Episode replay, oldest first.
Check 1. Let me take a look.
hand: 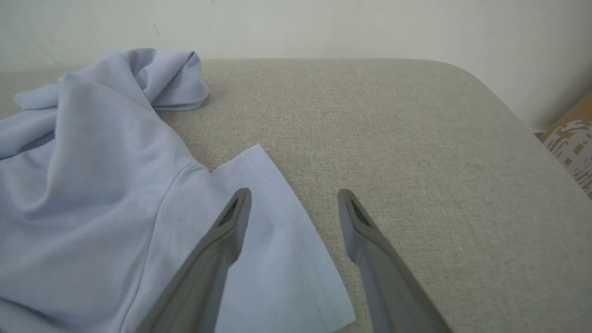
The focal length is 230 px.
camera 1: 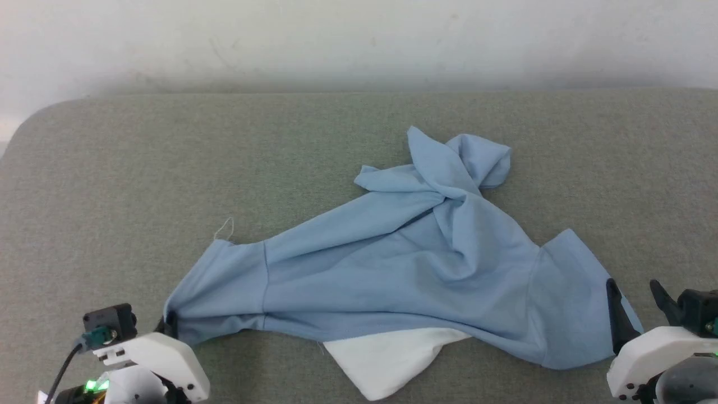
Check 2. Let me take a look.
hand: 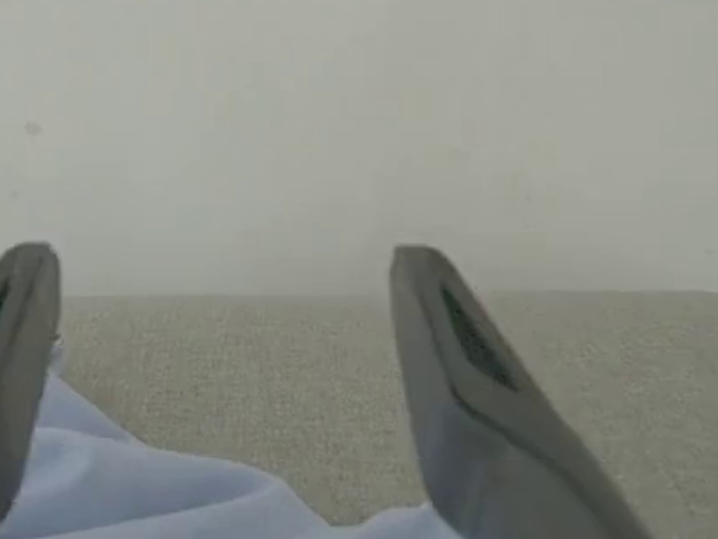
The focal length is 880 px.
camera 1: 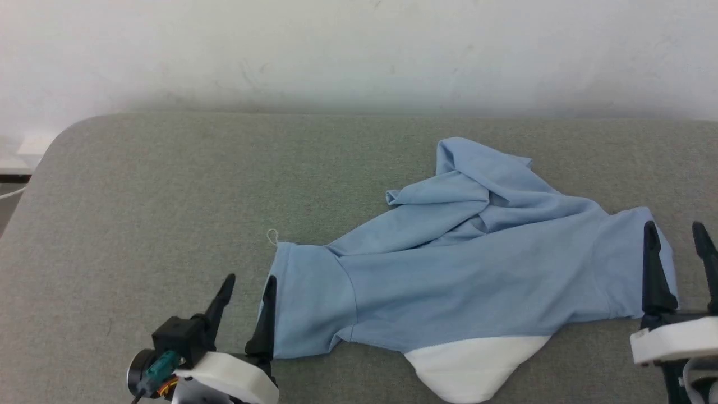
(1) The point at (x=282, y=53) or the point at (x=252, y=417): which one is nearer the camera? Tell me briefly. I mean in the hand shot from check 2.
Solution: The closer one is the point at (x=252, y=417).
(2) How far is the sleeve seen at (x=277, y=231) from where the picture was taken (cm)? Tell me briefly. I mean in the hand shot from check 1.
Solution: 15.2 cm or so.
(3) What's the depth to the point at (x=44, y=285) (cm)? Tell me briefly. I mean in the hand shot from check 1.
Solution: Depth: 11.4 cm.
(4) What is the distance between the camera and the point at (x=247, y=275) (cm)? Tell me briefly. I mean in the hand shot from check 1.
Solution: Roughly 14.0 cm.
